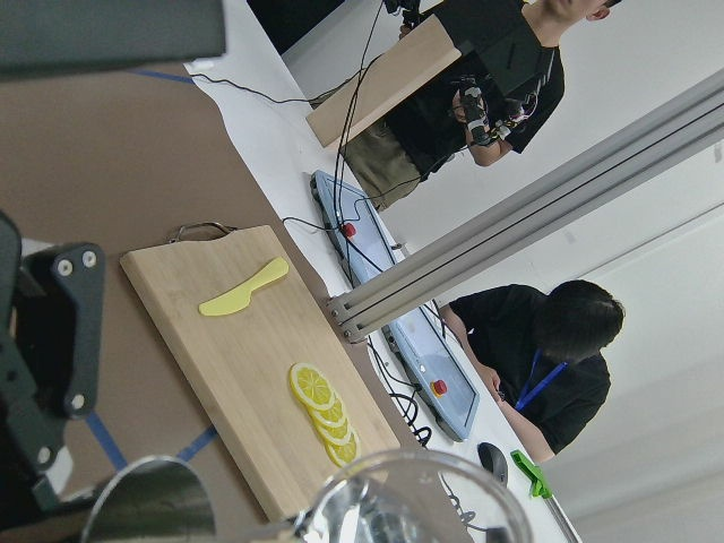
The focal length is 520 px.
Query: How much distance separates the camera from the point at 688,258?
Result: It's roughly 228 centimeters from the lens.
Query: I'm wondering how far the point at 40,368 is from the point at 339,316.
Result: Approximately 53 centimeters.
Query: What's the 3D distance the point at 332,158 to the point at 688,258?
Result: Approximately 179 centimeters.
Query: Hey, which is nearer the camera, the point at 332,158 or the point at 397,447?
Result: The point at 397,447 is the nearer one.
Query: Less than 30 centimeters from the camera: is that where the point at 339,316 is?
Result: nope
